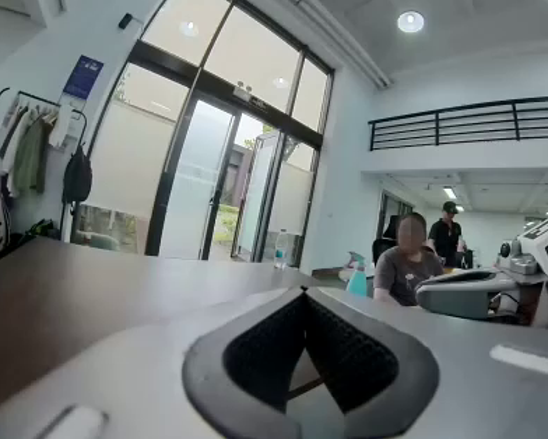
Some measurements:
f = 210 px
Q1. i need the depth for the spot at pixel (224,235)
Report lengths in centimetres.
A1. The depth is 349.7 centimetres.

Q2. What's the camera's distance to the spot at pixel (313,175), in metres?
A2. It's 3.927 metres away.

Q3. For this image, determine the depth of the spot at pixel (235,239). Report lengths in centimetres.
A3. Roughly 376.8 centimetres.

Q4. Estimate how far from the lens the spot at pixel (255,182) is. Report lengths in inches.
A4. The depth is 144.2 inches.

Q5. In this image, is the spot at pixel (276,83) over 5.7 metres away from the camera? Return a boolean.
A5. false

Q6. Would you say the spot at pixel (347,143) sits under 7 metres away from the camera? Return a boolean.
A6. true

